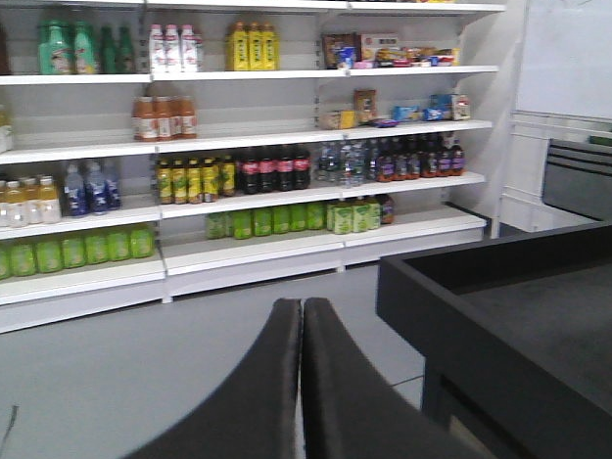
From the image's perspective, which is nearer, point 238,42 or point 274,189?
point 238,42

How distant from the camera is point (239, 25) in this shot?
2.148 metres

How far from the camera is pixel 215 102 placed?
2.416 meters

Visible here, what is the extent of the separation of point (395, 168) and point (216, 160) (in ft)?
3.163

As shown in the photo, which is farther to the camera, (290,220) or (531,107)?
(290,220)

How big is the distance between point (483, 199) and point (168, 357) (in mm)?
2067

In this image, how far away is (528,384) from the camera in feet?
1.732

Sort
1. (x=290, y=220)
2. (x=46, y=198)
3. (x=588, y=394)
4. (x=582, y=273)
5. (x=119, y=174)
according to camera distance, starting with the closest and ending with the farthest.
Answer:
(x=588, y=394) → (x=582, y=273) → (x=46, y=198) → (x=119, y=174) → (x=290, y=220)

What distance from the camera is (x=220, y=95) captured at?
2.412 metres

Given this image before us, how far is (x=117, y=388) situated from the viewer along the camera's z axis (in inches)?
65.69

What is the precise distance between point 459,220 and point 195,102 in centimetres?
164.7

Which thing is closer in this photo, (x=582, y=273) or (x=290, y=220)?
(x=582, y=273)

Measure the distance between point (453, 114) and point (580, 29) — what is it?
0.891m

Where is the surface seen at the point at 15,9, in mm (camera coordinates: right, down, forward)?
(-1205, -916, 1979)

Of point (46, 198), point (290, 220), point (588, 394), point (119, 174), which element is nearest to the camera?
point (588, 394)

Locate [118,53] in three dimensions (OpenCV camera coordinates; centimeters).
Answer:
(-83.9, -79.2, 215.2)

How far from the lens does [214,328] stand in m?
2.028

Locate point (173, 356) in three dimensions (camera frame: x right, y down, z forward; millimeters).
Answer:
(-497, 479, 1838)

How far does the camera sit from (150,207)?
2.255m

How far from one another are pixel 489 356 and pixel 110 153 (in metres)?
1.870

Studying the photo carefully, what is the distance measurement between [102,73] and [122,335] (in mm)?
1115

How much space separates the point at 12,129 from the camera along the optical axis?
212.8cm

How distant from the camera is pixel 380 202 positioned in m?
2.702
